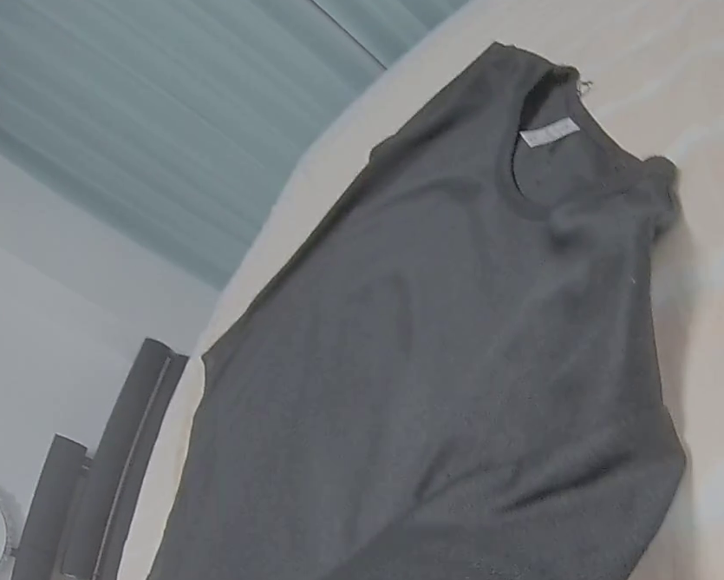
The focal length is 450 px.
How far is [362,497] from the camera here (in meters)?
0.214

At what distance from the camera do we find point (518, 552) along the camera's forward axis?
0.112 m

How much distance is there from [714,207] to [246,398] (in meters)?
0.442

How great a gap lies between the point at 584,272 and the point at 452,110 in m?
0.290

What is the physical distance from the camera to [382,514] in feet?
0.628

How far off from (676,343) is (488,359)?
8.2cm

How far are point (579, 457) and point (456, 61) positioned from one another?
27.12 inches

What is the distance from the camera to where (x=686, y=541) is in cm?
8.0

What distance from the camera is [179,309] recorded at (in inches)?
112.07

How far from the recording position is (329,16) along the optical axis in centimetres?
164.0

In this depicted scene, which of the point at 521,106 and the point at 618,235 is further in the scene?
the point at 521,106

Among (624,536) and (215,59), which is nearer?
(624,536)

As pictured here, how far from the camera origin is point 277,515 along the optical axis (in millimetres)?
288

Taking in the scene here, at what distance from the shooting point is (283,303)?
21.71 inches

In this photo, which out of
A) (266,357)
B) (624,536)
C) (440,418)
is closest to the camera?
(624,536)

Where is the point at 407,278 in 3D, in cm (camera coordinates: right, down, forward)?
(2.9, -0.8, 30.1)

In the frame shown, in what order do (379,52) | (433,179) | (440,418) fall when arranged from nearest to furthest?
(440,418), (433,179), (379,52)

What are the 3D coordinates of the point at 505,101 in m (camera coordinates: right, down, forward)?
(0.102, -0.153, 0.346)

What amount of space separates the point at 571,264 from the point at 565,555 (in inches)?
4.45

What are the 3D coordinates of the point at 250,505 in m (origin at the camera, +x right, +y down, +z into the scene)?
(-0.095, 0.157, 0.335)

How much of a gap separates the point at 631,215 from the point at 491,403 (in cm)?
9.3

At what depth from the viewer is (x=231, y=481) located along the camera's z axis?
1.308 ft

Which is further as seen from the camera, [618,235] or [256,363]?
[256,363]
